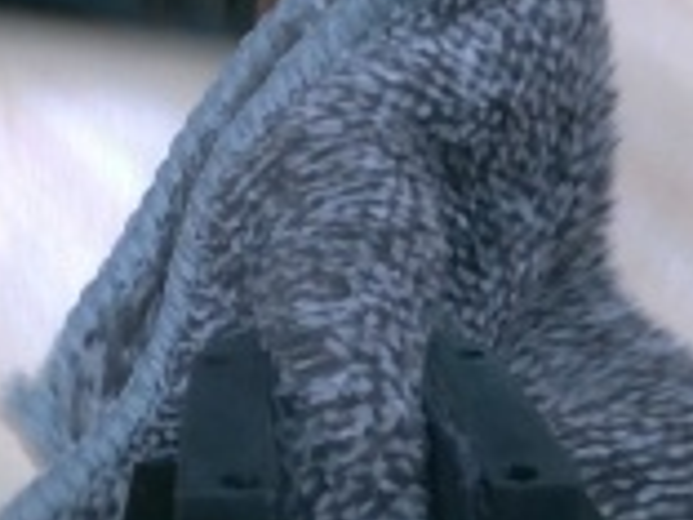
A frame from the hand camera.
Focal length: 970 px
Out of the spot at (690, 220) and the grey knit cloth at (424, 224), the one further from the camera is the spot at (690, 220).
Out of the spot at (379, 304) and the spot at (570, 6), the one further from the camera is the spot at (570, 6).
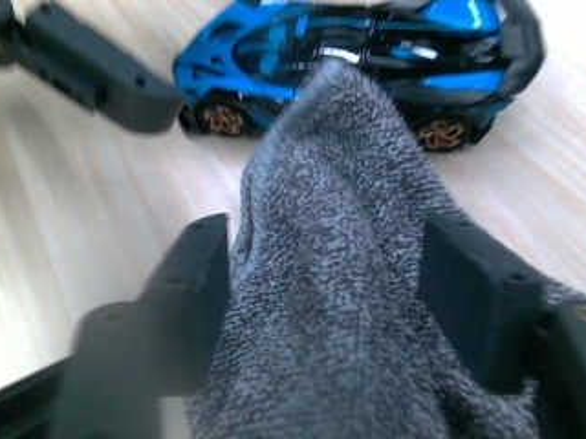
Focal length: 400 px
Out of the car at (343, 46) and the cloth at (334, 302), the one further from the camera is the car.
Out of the spot at (173, 37) and the spot at (506, 260), the one further from the camera is the spot at (173, 37).
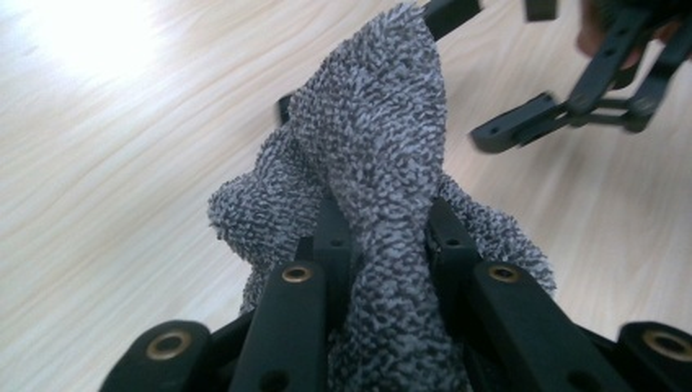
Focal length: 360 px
Out of the spot at (72, 48) and the grey terry cloth at (379, 139), the one further from the camera is the spot at (72, 48).
Out of the spot at (668, 301) and the spot at (353, 106), the one further from the camera is the spot at (668, 301).
